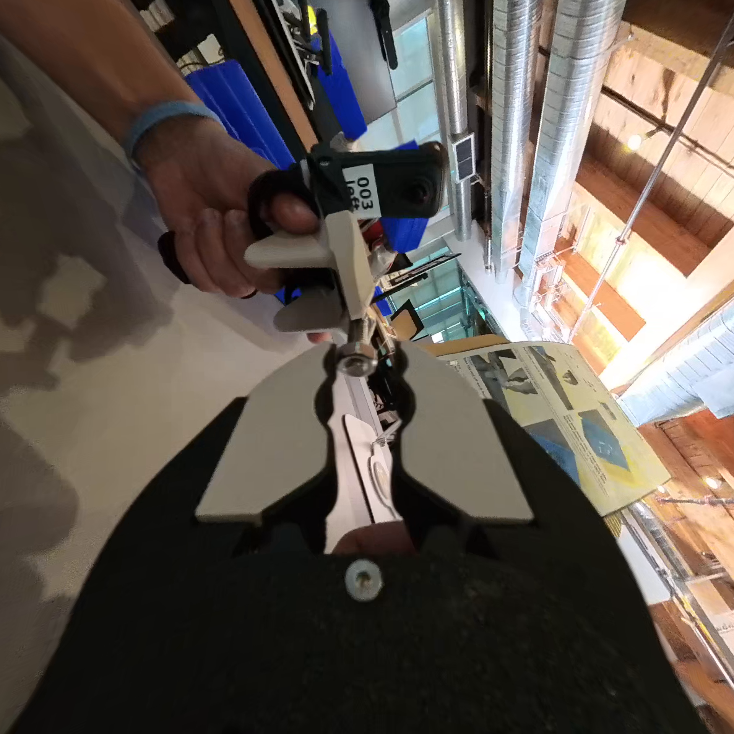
Query: Which is the closer of the two, the hex nut at <354, 364> or the yellow poster board at <556, 417>? Reply in plain English.
Result: For the hex nut at <354, 364> versus the yellow poster board at <556, 417>, closer to the camera is the hex nut.
Query: Compared with the threaded shank at <358, 329>, is pixel <702, 616> farther from the camera?
Result: Yes.
Query: Could you estimate how far pixel <112, 286> is from the camera? Reply in plain English.
Result: From where the picture was taken, pixel <112, 286> is about 8 inches away.
Query: If I'm looking through this camera, how far away is pixel <33, 333>? Reply in plain English.
Result: The distance between the lens and pixel <33, 333> is 6 inches.
Query: Which of these two is further from the camera: pixel <137, 7>, pixel <188, 500>? Reply in plain English.
Result: Between pixel <137, 7> and pixel <188, 500>, the greater distance from the camera belongs to pixel <137, 7>.
Query: Which of pixel <707, 136> and pixel <461, 19> is the camera farther from? Reply in plain English.
Result: Of pixel <707, 136> and pixel <461, 19>, the one sitting further away is pixel <461, 19>.
Query: Could you work out the distance between pixel <707, 136> and the threaded shank at <358, 329>? Reply in plain English.
Result: Measured in 3D, the distance from pixel <707, 136> to the threaded shank at <358, 329> is 149 inches.
